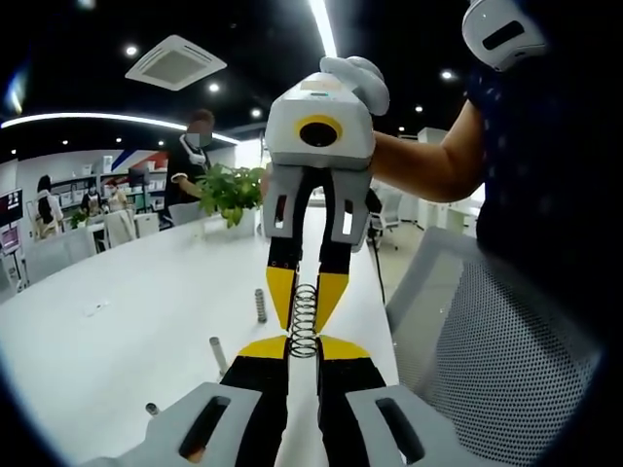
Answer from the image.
Input: Check whether the point at (384,174) lies at a greater depth than the spring located at (304,317).
A: No
B: Yes
Output: B
Input: Tell me how far into the scene the point at (254,93) sits, measured from the camera.
A: 664 cm
B: 3085 cm
C: 308 cm
D: 1431 cm
Output: C
Input: quick check: the point at (444,307) or the point at (191,247) closer to cam?
A: the point at (191,247)
B: the point at (444,307)
Output: B
Input: Of the point at (349,197) and the point at (382,156), which has the smaller depth?
A: the point at (382,156)
B: the point at (349,197)
Output: B
Input: How far away from the viewer does the point at (327,303) sit?
A: 7 cm
B: 3 cm
C: 14 cm
D: 2 cm
Output: C
Input: Please estimate how far the point at (327,303) lies from the spring located at (304,317).
A: 6 cm
B: 4 cm
C: 2 cm
D: 10 cm
Output: C
